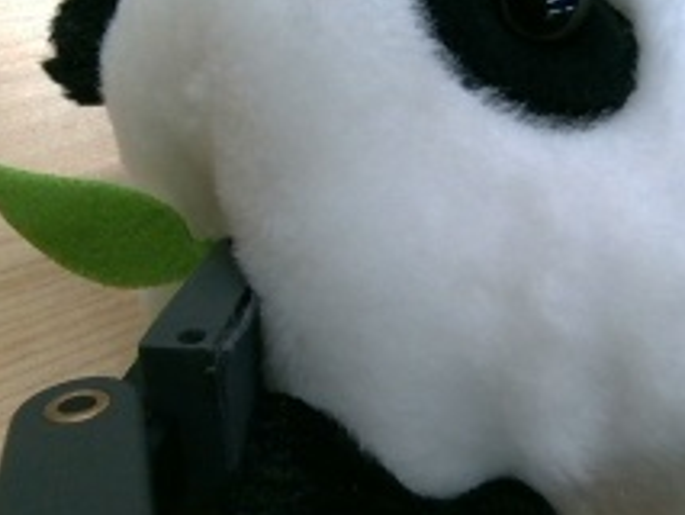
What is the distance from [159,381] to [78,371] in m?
0.074

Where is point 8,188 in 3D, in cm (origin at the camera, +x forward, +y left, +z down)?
(11.9, 5.3, -1.1)

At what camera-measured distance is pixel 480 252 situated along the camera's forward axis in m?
0.089

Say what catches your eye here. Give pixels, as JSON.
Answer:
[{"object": "small fuzzy black ear", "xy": [85, 30]}]

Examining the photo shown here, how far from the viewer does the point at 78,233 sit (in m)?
0.122

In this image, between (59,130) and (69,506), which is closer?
(69,506)

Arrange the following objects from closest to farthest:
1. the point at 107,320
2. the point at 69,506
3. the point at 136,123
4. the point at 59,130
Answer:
the point at 69,506, the point at 136,123, the point at 107,320, the point at 59,130

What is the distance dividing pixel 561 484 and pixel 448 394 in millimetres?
20

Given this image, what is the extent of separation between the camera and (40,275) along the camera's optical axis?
0.500 ft

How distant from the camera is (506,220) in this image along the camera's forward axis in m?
0.088

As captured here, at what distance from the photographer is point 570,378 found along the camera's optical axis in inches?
3.45

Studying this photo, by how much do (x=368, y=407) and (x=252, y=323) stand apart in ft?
0.055

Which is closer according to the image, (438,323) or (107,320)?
(438,323)

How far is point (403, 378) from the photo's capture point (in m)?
0.092

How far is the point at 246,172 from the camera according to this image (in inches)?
3.93

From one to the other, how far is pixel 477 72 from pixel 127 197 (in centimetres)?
6.0

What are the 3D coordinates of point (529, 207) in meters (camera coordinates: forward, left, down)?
(0.087, -0.024, -0.006)

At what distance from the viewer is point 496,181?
3.46 inches
